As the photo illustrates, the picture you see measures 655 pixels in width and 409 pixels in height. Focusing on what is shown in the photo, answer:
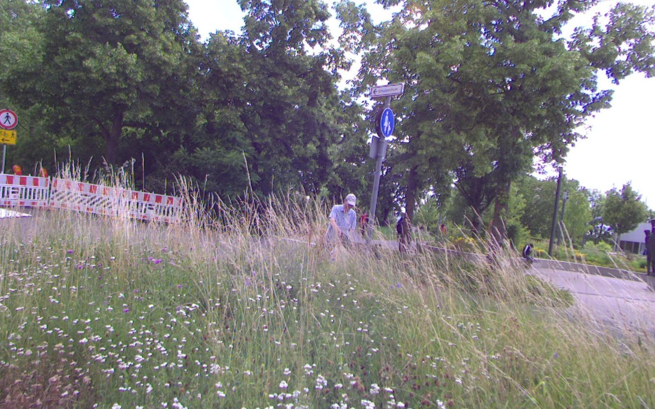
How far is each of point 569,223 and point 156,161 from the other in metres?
38.4

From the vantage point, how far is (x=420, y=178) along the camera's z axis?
1610 centimetres

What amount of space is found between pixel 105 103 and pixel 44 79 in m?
3.00

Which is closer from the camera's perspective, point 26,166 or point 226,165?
point 226,165

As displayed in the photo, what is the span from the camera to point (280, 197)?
18.2 meters

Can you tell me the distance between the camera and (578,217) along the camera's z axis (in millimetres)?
43250

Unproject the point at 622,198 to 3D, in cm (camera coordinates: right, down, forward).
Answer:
(2048, -39, 3247)

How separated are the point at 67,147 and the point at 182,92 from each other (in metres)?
7.59

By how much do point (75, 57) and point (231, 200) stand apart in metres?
7.01

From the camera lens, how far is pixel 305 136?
18.5m

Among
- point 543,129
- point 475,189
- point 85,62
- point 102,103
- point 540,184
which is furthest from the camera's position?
point 540,184

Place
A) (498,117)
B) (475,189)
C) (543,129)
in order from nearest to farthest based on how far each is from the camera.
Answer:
(498,117)
(543,129)
(475,189)

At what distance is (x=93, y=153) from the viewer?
18.1 m

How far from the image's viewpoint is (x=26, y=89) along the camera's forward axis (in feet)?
50.1

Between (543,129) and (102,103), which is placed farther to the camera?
(102,103)

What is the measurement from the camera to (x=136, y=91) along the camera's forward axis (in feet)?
50.1

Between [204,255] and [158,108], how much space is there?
1298cm

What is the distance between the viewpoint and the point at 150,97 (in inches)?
661

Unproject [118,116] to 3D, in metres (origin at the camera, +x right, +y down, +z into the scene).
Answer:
(-8.34, -3.41, 18.01)

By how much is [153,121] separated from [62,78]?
3.25m

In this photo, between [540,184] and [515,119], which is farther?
[540,184]

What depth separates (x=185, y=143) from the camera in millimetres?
17893

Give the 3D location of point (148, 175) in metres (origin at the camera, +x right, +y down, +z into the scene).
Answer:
(-7.99, -1.23, 20.11)
